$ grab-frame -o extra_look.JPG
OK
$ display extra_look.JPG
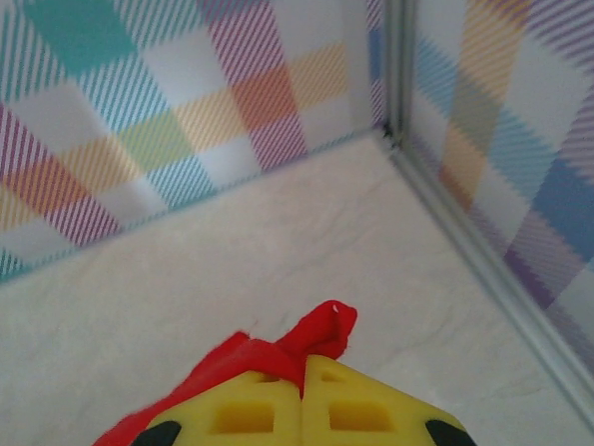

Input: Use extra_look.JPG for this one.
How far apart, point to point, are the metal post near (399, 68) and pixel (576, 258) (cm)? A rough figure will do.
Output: 36
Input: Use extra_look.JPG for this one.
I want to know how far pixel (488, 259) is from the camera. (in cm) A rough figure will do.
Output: 54
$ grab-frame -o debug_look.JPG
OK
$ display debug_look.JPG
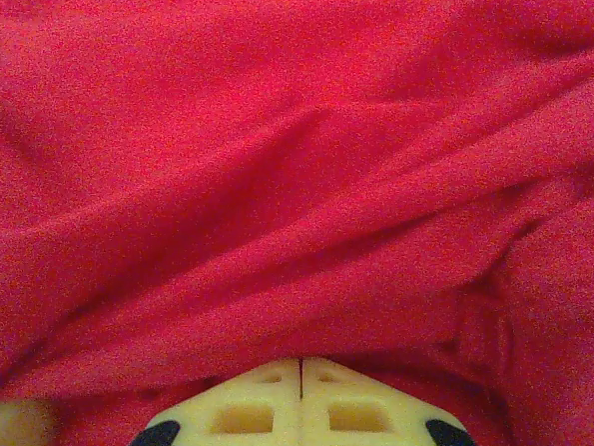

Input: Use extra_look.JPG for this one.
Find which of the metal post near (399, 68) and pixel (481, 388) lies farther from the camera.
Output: metal post near (399, 68)
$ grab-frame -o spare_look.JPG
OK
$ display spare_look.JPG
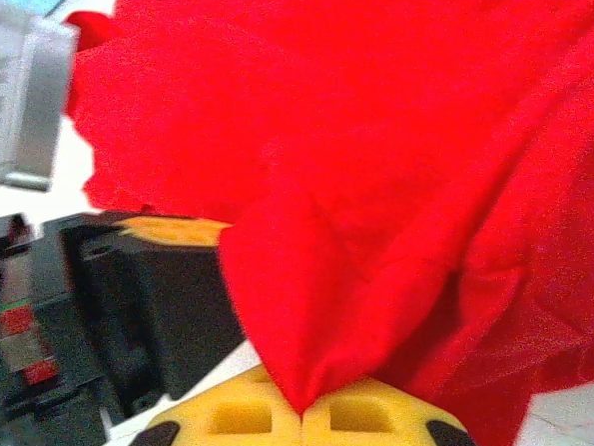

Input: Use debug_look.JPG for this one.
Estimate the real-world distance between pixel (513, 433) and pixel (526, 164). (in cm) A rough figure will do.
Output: 6
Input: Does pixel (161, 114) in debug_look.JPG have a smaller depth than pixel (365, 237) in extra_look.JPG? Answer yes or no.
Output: Yes
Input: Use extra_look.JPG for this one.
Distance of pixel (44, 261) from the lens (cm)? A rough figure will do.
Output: 67
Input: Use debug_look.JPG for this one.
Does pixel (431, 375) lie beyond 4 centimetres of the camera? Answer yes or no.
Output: Yes
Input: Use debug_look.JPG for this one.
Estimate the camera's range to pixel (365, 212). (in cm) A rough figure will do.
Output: 8
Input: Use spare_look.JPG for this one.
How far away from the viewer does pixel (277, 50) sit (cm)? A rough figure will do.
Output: 21
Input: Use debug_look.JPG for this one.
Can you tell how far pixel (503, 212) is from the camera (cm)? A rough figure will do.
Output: 8
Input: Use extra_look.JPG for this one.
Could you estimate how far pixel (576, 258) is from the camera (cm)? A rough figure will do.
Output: 42
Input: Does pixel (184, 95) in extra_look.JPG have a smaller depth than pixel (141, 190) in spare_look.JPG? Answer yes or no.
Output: No
